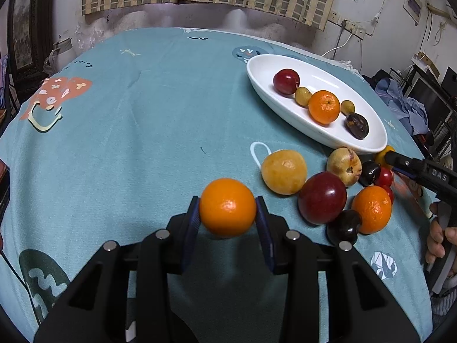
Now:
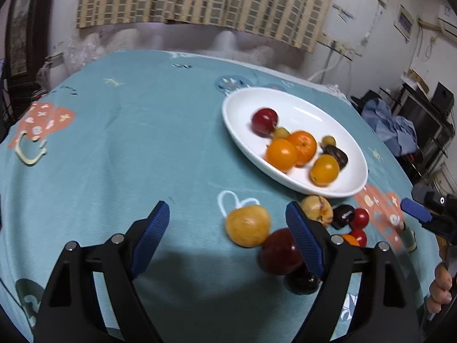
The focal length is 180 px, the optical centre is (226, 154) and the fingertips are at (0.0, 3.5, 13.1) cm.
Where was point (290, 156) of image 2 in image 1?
[316, 112]
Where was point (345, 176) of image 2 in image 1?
[367, 136]
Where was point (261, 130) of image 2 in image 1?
[284, 90]
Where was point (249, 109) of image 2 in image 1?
[271, 72]
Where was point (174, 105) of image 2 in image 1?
[195, 69]
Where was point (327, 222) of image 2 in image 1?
[356, 174]
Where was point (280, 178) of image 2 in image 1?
[310, 130]
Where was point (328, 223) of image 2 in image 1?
[358, 175]
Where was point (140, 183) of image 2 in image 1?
[168, 136]
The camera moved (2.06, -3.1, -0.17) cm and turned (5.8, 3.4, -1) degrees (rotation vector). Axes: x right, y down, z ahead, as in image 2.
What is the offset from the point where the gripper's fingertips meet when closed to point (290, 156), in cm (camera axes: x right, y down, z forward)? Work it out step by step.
In image 1: (316, 112)
Lens distortion: too large to triangulate
Estimated depth ≈ 19.5 cm
Right of the camera ≈ 7.2 cm
Down from the camera ≈ 0.2 cm
From the fingertips = (right, down, depth) − fingertips = (7.2, 0.2, 19.5) − (0.0, 3.5, 13.1) = (7.2, -3.3, 6.4) cm
Is that point where the fingertips would close? no
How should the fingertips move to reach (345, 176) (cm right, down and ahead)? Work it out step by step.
In image 1: (367, 136)
Lens distortion: too large to triangulate
Estimated depth ≈ 23.4 cm
Right of the camera ≈ 18.3 cm
Down from the camera ≈ 3.4 cm
From the fingertips = (right, down, depth) − fingertips = (18.3, 3.4, 23.4) − (0.0, 3.5, 13.1) = (18.3, -0.1, 10.3) cm
Is that point where the fingertips would close? no
